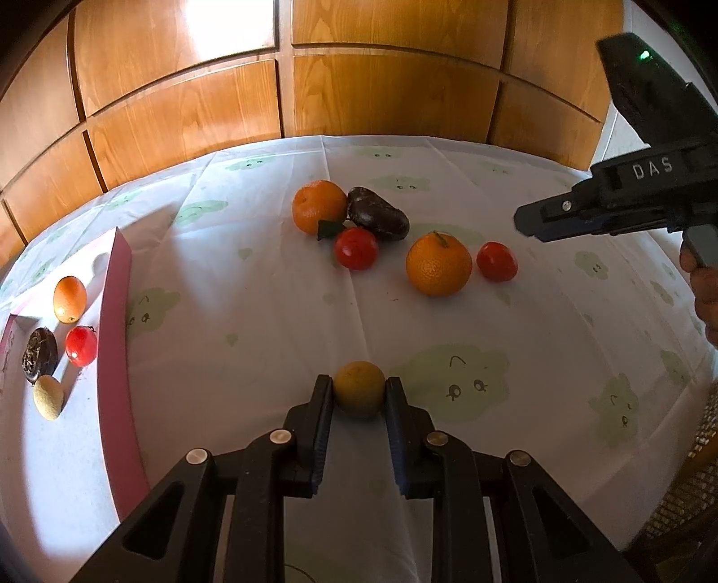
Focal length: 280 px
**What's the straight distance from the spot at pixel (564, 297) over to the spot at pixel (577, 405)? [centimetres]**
Best guess: 9.5 cm.

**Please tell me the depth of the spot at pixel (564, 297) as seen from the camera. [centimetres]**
About 17.5 cm from the camera.

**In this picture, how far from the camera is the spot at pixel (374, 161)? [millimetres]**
300 mm.

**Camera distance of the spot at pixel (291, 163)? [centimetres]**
It's roughly 28.9 cm from the lens.

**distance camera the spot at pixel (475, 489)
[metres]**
Close to 0.054 m.

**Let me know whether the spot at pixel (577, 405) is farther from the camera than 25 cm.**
no

